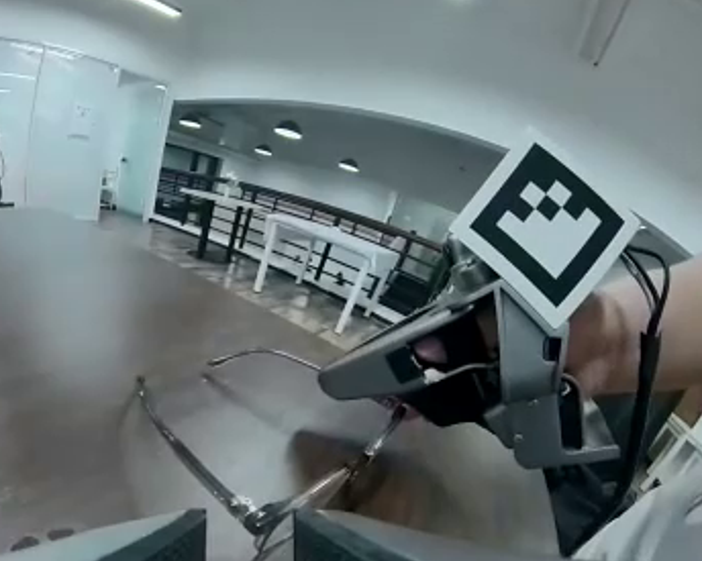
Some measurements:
Is the surface at (321, 298) located more distant from the camera compared to the surface at (339, 331)? (yes/no)
Yes.
Is the surface at (235, 280) located more distant from the camera compared to the surface at (272, 394)? (yes/no)
Yes.
Could you estimate how far the surface at (92, 147) is from the camera, in m? Digits only.
3.36
distance from camera to the surface at (333, 100), in m? Digits only.
3.66
